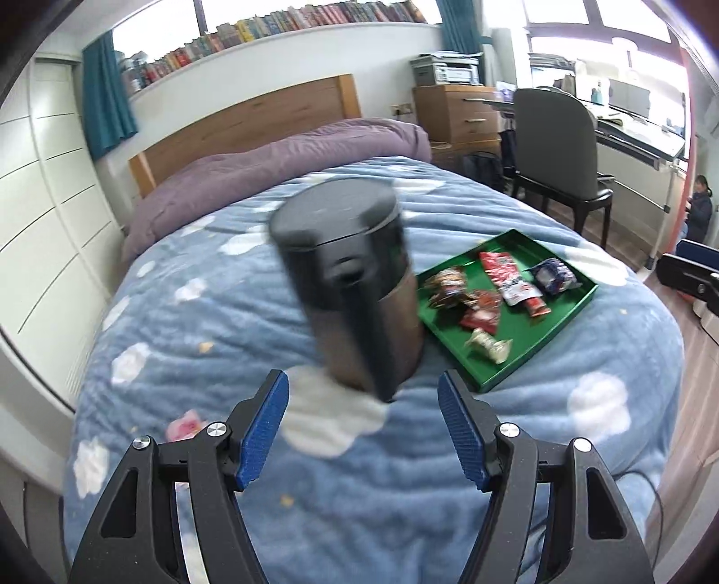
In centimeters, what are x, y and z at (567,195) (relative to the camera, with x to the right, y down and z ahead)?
(85.4, -44.7, 84.1)

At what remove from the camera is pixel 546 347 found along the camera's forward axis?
0.33 metres

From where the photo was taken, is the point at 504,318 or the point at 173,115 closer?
the point at 504,318

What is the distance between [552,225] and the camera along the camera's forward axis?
1.762 ft

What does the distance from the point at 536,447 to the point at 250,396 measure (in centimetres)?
38.0

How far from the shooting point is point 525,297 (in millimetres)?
384

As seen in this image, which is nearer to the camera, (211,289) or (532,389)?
(532,389)

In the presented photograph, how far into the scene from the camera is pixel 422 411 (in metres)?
0.30

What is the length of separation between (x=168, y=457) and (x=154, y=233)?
4.481 feet

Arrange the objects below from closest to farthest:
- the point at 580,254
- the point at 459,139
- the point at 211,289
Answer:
the point at 580,254 < the point at 211,289 < the point at 459,139

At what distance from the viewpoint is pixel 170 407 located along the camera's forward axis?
36.2 cm

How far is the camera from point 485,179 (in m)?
1.46

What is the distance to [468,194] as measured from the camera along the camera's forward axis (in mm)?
708

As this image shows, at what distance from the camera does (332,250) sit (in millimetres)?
181

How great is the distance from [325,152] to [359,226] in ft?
3.64

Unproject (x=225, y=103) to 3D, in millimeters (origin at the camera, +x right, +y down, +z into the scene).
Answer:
(-851, -1251, 1238)

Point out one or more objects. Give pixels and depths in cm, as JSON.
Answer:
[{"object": "canister", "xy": [355, 288], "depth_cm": 16.2}, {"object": "tray", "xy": [513, 364], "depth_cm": 30.4}]

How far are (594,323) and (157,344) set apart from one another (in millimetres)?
839
